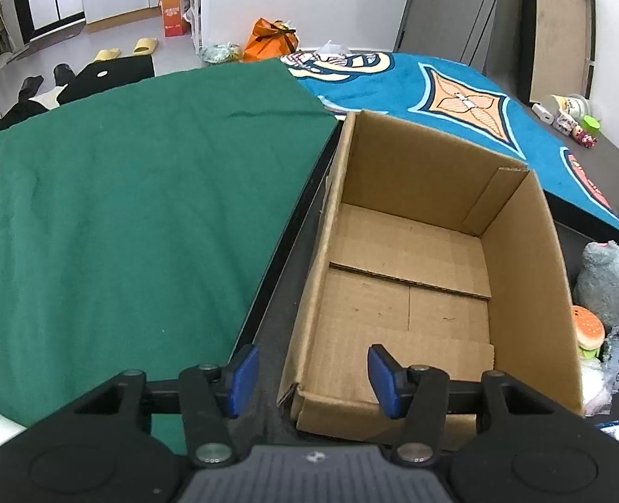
[INFO] the green cloth at (111, 221) depth estimate: 28 cm
[INFO] the open cardboard box at (411, 258) depth value: 26 cm
[INFO] camera range to pixel (220, 329): 23 cm
[INFO] straight-line distance pixel (271, 147) to pixel (119, 150): 18 cm
[INFO] pixel (44, 411) depth from viewpoint: 17 cm
[INFO] pixel (79, 472) depth estimate: 4 cm
[INFO] camera-to-pixel (193, 409) distance: 7 cm
